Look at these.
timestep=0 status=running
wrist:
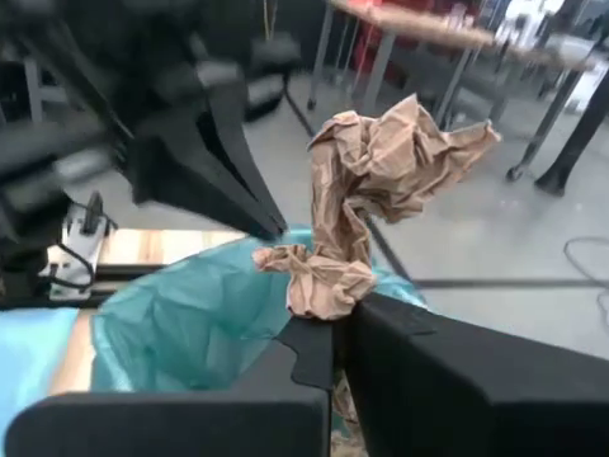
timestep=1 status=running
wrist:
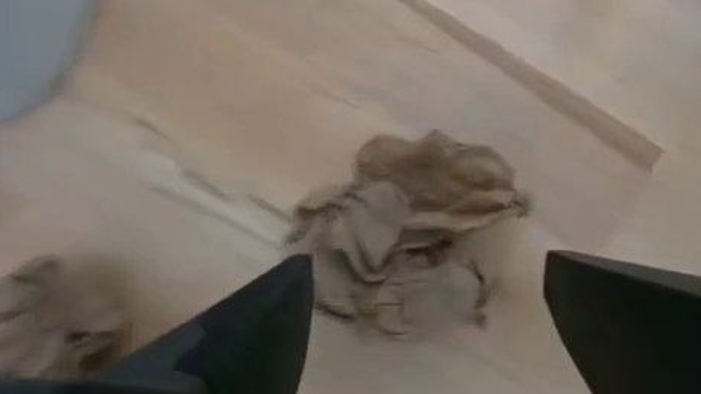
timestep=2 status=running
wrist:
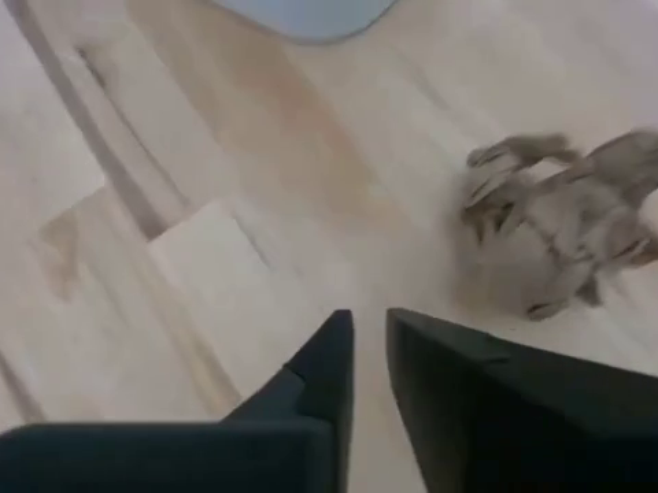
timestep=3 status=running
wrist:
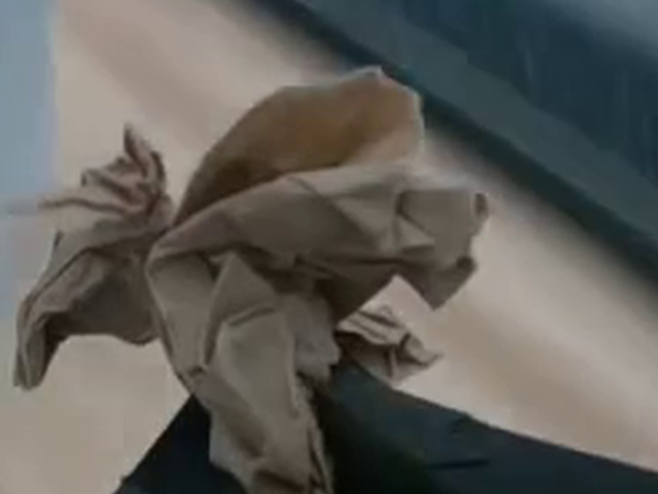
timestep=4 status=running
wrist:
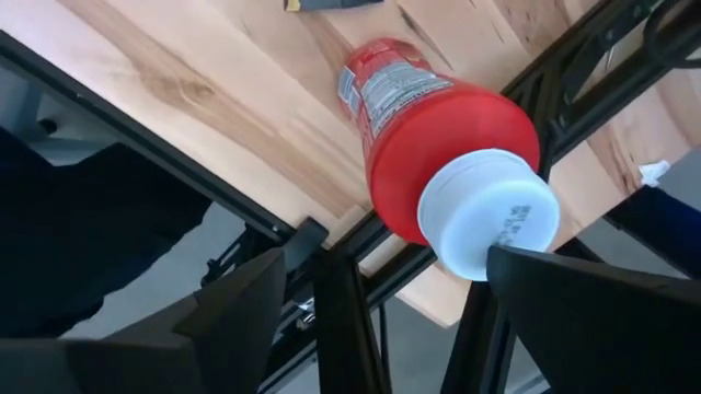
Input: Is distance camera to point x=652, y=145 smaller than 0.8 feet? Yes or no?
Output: No
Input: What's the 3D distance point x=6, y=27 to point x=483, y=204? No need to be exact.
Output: 1 foot
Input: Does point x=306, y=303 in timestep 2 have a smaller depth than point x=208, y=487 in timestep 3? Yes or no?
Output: No
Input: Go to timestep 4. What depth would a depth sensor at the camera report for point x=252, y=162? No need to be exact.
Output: 1 foot
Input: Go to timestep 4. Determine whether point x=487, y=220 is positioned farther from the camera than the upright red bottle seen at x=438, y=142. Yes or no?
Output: No
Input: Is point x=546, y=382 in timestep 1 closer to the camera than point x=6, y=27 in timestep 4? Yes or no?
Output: Yes
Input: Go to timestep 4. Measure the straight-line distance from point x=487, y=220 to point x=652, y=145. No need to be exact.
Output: 1 foot
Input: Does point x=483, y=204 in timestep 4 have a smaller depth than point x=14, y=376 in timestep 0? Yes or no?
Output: Yes
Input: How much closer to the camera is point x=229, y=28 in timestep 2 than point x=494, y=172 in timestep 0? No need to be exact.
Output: 11 feet
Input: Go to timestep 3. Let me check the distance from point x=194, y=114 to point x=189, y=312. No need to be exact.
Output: 1 foot
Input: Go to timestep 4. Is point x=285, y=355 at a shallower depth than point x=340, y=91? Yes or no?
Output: No
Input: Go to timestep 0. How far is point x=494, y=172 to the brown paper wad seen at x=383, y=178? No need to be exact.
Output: 13 feet
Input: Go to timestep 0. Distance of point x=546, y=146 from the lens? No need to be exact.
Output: 12 feet
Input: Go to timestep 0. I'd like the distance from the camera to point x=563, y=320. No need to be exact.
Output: 7 feet
